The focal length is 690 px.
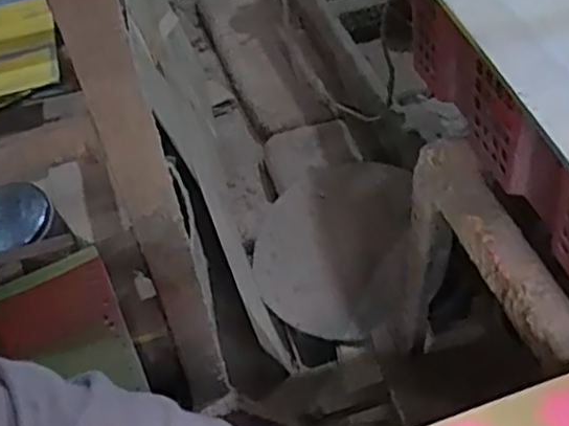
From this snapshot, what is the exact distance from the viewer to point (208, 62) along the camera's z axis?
167.1 cm

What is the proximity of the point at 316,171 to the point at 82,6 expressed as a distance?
837mm

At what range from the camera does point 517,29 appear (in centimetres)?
34.9

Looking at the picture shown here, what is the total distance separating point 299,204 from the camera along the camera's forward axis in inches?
46.83

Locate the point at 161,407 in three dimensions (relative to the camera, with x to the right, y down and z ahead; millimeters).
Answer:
(-57, 89, 334)

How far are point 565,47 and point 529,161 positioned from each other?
0.463ft

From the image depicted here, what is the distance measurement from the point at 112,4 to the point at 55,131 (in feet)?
0.400

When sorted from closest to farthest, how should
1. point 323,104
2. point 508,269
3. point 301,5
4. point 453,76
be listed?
point 508,269
point 453,76
point 323,104
point 301,5

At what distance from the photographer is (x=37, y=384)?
0.321 metres

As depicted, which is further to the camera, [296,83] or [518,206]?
[296,83]

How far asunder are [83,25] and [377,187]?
74.3 cm

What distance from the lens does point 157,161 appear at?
0.540 m

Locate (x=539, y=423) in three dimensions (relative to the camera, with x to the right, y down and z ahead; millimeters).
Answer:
(141, 115, 393)

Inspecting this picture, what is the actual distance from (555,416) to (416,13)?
1.124 ft

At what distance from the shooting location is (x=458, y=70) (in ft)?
1.747

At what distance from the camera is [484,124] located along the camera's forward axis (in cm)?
50.8

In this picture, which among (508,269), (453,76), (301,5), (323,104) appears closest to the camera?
(508,269)

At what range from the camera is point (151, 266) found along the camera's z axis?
0.642 meters

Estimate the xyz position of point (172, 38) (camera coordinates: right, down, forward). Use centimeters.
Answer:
(-17.3, -27.0, 104.6)

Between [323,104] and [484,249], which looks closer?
[484,249]

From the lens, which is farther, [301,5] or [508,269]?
[301,5]

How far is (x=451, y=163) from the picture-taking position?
1.807 ft

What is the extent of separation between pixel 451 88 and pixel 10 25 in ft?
2.015
